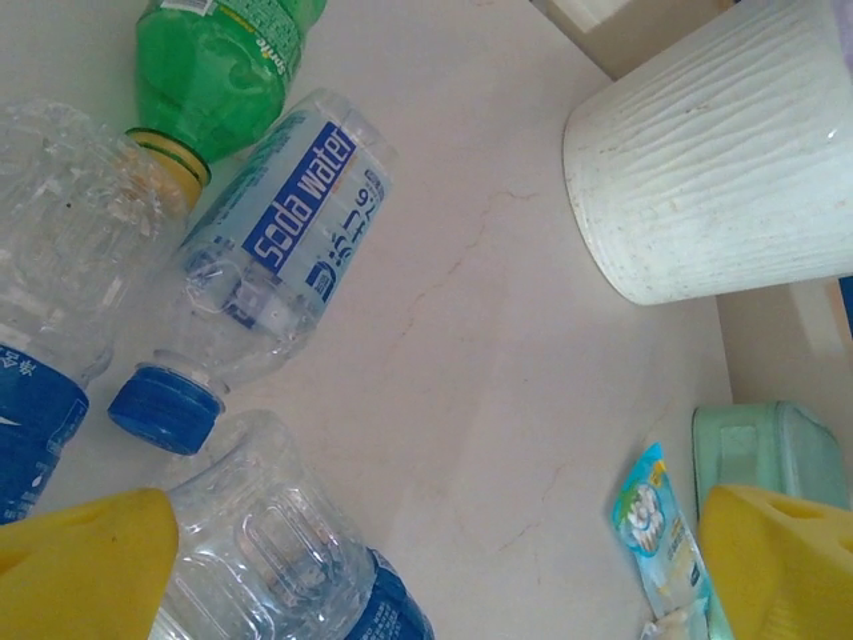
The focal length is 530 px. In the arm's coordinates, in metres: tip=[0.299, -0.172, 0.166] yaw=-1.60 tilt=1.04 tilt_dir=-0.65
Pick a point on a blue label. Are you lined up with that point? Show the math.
Blue label: pixel (43, 406)
Spot straight below the gripper: (218, 509)
Gap right in the image ≈ -0.049 m
Gap up in the image ≈ 0.026 m
Image right, in the arm's axes = (cos(yaw), sin(yaw)) = (cos(-1.60), sin(-1.60)) = (-0.029, -1.000)
Image up, in the arm's axes = (-sin(yaw), cos(yaw)) = (1.000, -0.029)
Move = gap right * image right + gap up * image up = -0.049 * (-0.029, -1.000) + 0.026 * (1.000, -0.029) = (0.027, 0.048) m
New position = tip + move = (0.299, -0.172) + (0.027, 0.048) = (0.326, -0.124) m
Length of the move = sqrt(0.027^2 + 0.048^2) = 0.055 m
Lined up (within 0.02 m)? 0.055 >= 0.02, so no
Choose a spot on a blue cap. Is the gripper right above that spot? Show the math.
Blue cap: pixel (161, 407)
Spot straight below the gripper: (218, 509)
Gap right in the image ≈ -0.016 m
Gap up in the image ≈ 0.031 m
Image right, in the arm's axes = (cos(yaw), sin(yaw)) = (cos(-1.60), sin(-1.60)) = (-0.029, -1.000)
Image up, in the arm's axes = (-sin(yaw), cos(yaw)) = (1.000, -0.029)
Move = gap right * image right + gap up * image up = -0.016 * (-0.029, -1.000) + 0.031 * (1.000, -0.029) = (0.031, 0.015) m
New position = tip + move = (0.299, -0.172) + (0.031, 0.015) = (0.330, -0.157) m
Length of the move = sqrt(0.031^2 + 0.015^2) = 0.034 m
Lined up (within 0.02 m)? 0.034 >= 0.02, so no
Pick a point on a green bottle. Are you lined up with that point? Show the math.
Green bottle: pixel (217, 60)
Spot straight below the gripper: (218, 509)
Gap right in the image ≈ -0.021 m
Gap up in the image ≈ 0.156 m
Image right, in the arm's axes = (cos(yaw), sin(yaw)) = (cos(-1.60), sin(-1.60)) = (-0.029, -1.000)
Image up, in the arm's axes = (-sin(yaw), cos(yaw)) = (1.000, -0.029)
Move = gap right * image right + gap up * image up = -0.021 * (-0.029, -1.000) + 0.156 * (1.000, -0.029) = (0.157, 0.016) m
New position = tip + move = (0.299, -0.172) + (0.157, 0.016) = (0.456, -0.156) m
Length of the move = sqrt(0.157^2 + 0.016^2) = 0.158 m
Lined up (within 0.02 m)? 0.158 >= 0.02, so no
